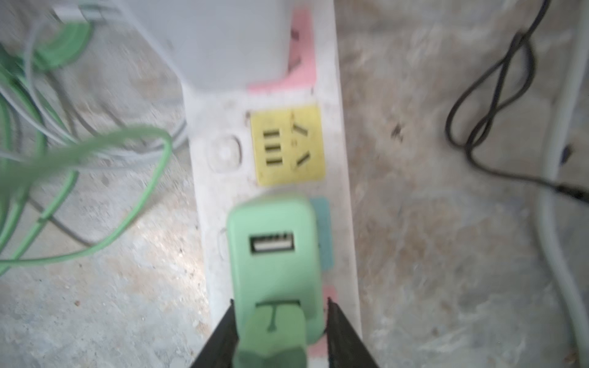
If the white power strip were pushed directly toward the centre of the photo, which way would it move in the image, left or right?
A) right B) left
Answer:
A
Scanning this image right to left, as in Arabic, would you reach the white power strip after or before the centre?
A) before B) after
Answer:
B
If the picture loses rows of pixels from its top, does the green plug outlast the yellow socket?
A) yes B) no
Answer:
A
